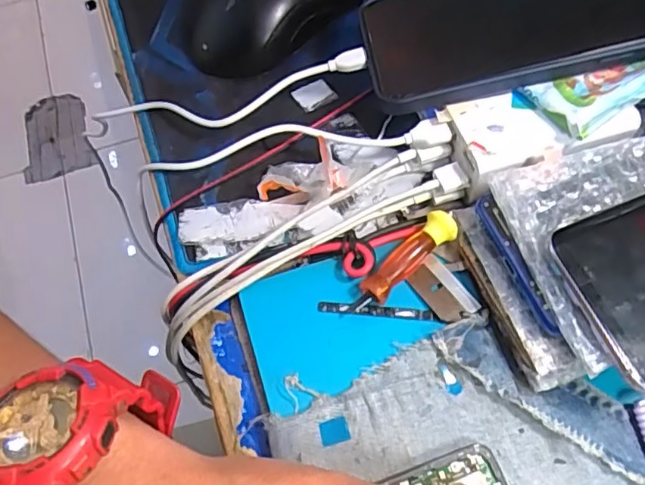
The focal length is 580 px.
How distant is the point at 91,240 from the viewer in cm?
142.4

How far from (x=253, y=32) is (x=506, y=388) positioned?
253 millimetres

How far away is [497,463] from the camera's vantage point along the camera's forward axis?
239mm

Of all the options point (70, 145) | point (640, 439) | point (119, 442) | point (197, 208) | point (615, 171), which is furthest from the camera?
point (70, 145)

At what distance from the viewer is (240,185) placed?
1.051 ft

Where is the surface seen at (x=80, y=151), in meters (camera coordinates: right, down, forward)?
(-0.579, -0.216, 1.386)

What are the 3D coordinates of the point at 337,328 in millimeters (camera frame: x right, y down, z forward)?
(7, 41, 274)

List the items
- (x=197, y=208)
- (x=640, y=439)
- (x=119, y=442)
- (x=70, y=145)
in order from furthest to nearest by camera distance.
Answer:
(x=70, y=145)
(x=197, y=208)
(x=640, y=439)
(x=119, y=442)

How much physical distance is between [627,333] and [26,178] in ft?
4.694

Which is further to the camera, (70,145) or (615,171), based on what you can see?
(70,145)

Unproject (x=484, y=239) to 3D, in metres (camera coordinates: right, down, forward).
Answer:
(0.076, -0.001, 0.271)

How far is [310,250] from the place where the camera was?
28.7 centimetres

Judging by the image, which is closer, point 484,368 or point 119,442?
point 119,442

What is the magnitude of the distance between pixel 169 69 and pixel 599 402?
1.010 feet

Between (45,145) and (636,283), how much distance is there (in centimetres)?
145.6

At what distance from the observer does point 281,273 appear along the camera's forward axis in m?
0.290

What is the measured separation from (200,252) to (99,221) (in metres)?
1.207

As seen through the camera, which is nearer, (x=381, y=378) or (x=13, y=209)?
(x=381, y=378)

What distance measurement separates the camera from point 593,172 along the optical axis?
263 millimetres

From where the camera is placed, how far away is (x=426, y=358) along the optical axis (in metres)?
0.262

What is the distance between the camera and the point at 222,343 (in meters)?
0.281

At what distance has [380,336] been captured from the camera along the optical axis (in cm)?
26.9

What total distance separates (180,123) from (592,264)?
9.05 inches
